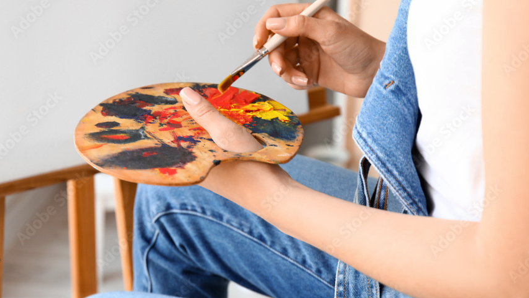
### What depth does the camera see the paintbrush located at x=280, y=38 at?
Along the camera's viewing axis, the paintbrush located at x=280, y=38 is 84.4 cm out.

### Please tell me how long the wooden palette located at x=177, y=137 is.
End to end, the wooden palette located at x=177, y=137 spans about 23.4 cm.

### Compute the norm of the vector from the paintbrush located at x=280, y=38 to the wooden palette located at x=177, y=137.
Going straight from the paintbrush located at x=280, y=38 to the wooden palette located at x=177, y=137 covers 20.4 cm.

